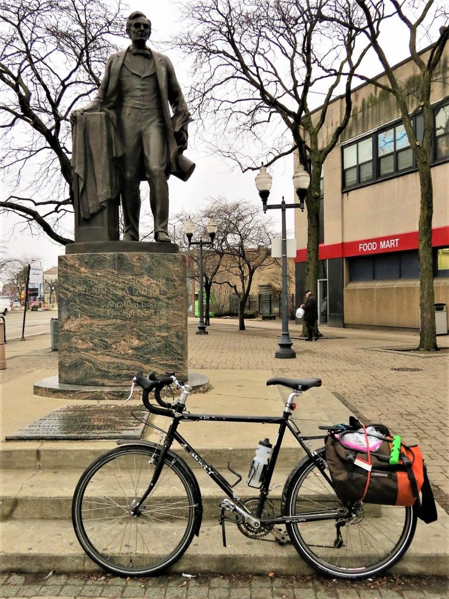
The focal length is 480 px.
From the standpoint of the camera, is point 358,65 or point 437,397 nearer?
point 437,397

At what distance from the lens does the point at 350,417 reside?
9.45ft

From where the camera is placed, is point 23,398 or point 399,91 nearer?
point 23,398

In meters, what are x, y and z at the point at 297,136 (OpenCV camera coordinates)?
(2.73, -6.06, 17.83)

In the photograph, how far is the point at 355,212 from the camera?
2330 cm

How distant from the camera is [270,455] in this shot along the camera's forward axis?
9.64ft

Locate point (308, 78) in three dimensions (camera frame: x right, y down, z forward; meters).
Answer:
(3.01, -7.94, 17.19)

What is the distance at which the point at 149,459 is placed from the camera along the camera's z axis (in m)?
2.87

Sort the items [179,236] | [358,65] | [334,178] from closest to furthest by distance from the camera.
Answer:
[358,65] → [334,178] → [179,236]

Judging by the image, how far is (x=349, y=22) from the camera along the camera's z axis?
14242mm

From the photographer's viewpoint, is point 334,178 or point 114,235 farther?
point 334,178

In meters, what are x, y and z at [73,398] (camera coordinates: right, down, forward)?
(-1.70, 1.11, 5.41)

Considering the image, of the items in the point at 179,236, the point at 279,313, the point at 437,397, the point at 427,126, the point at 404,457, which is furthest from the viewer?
the point at 279,313

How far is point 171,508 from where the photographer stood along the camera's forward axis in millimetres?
2953

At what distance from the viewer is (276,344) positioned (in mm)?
17125

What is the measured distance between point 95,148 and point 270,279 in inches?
1513

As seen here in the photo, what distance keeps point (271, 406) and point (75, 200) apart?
3.44 metres

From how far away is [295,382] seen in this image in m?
2.86

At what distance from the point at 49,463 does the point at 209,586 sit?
1.66m

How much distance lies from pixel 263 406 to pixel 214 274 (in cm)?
2320

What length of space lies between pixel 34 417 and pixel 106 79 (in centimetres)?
410

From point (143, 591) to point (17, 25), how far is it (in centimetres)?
1638

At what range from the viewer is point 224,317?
45281 millimetres
